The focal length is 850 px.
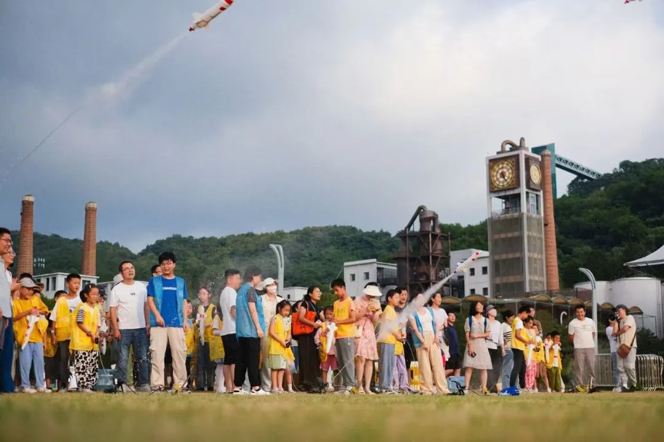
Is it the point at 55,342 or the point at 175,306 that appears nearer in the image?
the point at 175,306

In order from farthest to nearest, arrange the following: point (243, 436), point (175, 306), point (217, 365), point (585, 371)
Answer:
1. point (585, 371)
2. point (217, 365)
3. point (175, 306)
4. point (243, 436)

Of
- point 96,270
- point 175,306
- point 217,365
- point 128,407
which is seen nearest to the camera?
point 128,407

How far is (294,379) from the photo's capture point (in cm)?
1948

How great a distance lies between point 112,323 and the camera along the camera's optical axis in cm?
1381

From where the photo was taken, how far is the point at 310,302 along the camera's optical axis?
16922 millimetres

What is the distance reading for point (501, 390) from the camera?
17234 mm

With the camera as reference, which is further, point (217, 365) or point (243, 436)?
point (217, 365)

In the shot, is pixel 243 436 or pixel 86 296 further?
pixel 86 296

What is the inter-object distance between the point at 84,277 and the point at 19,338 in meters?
53.4

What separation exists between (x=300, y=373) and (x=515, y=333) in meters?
4.53

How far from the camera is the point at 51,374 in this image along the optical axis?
56.9 feet

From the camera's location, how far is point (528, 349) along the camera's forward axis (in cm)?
2145

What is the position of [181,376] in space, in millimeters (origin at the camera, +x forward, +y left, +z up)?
(13383, 2371, -2454)

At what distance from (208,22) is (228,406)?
16720 mm

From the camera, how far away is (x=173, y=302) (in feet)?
43.9

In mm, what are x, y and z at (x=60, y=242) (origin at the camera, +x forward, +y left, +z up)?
(77625, 24835, -1969)

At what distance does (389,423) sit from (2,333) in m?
6.45

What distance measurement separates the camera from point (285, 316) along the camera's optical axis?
1619 cm

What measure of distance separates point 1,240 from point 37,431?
20.2 feet

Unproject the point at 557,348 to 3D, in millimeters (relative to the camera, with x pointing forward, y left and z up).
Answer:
(24875, -6606, -3749)

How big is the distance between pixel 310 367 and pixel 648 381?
12.1 metres

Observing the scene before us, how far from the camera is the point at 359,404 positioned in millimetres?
8703
